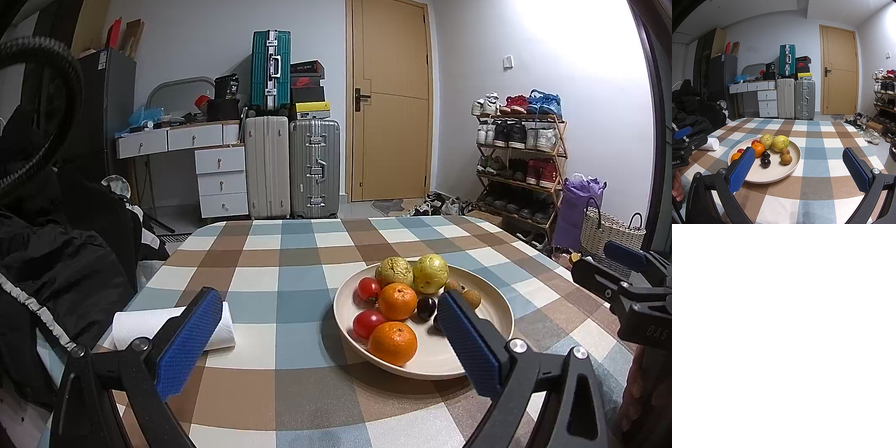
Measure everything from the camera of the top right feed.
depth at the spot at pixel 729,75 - 1.97 metres
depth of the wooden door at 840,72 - 2.02 metres
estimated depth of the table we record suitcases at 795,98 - 1.81 metres
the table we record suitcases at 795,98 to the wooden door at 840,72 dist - 1.26 metres
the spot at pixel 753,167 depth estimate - 0.24 metres
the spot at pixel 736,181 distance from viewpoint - 0.07 metres
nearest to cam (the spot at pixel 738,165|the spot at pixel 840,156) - the spot at pixel 738,165
